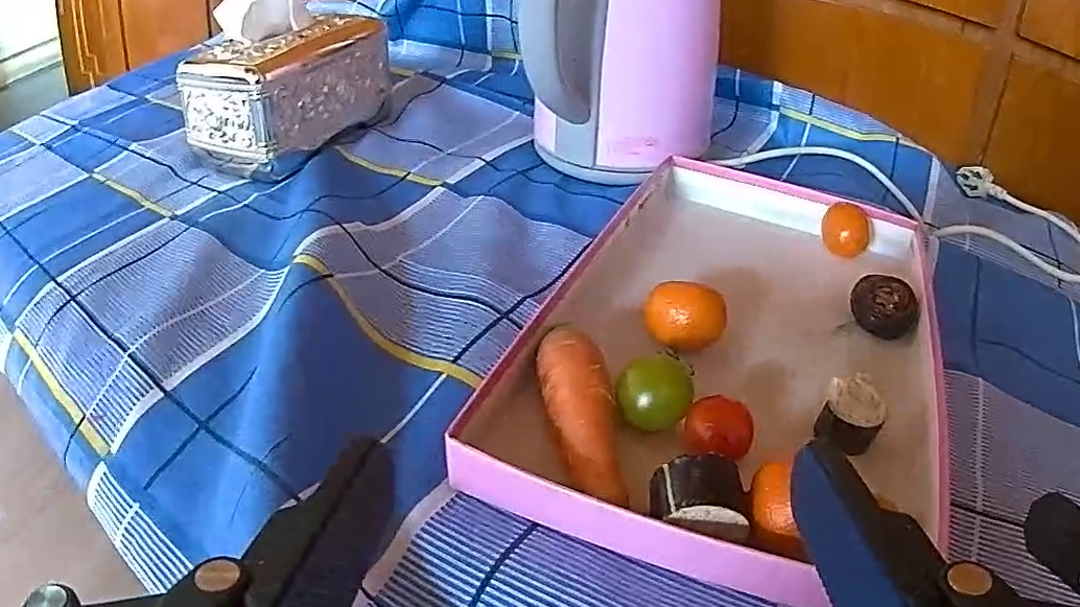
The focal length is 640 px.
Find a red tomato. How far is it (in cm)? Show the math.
Location: (714, 427)
Edges: (684, 419), (753, 431)
Size in pixels = sqrt((753 - 684)^2 + (431 - 419)^2) = 70 px
True size: about 2.9 cm
Depth = focal length * true size / size in pixels = 640 * 2.9 / 70 = 26.5 cm
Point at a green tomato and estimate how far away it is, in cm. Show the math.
Location: (651, 390)
Edges: (617, 401), (692, 384)
Size in pixels = sqrt((692 - 617)^2 + (401 - 384)^2) = 77 px
True size: about 3.2 cm
Depth = focal length * true size / size in pixels = 640 * 3.2 / 77 = 26.6 cm
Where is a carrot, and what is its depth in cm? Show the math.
Location: (576, 384)
Edges: (550, 422), (614, 412)
Size in pixels = sqrt((614 - 550)^2 + (422 - 412)^2) = 65 px
True size: about 2.6 cm
Depth = focal length * true size / size in pixels = 640 * 2.6 / 65 = 25.6 cm
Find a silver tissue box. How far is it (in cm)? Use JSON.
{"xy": [262, 107], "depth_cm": 42.8}
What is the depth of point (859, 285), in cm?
34.9
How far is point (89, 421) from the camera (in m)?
0.247
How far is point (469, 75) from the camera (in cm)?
66.0
